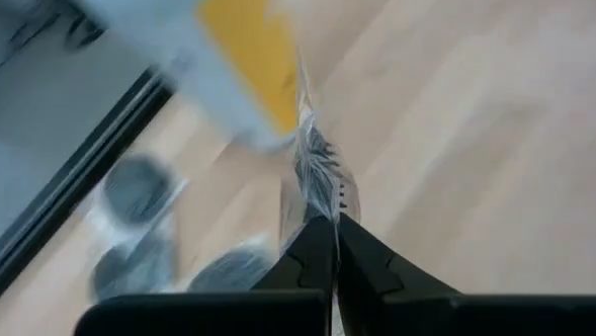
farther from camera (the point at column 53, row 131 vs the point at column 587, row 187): The point at column 53, row 131
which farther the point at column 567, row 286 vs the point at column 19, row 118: The point at column 19, row 118
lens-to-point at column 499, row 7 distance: 0.32 meters
